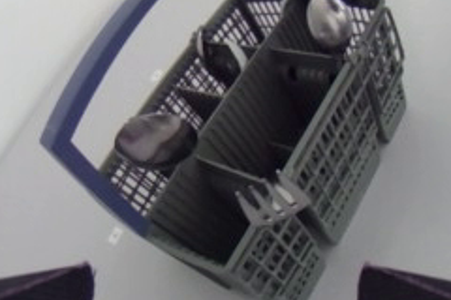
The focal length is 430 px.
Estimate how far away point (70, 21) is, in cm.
71.4
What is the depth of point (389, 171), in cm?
33.2
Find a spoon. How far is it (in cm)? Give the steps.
Location: (158, 137)
Endpoints: (115, 141), (196, 141)
Span in the image = 196 - 115 = 81 px
True span ≈ 4.7 cm
Distance from the camera = focal length × true span / span in the image = 430 × 4.7 / 81 = 25.0 cm
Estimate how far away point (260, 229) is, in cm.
23.7
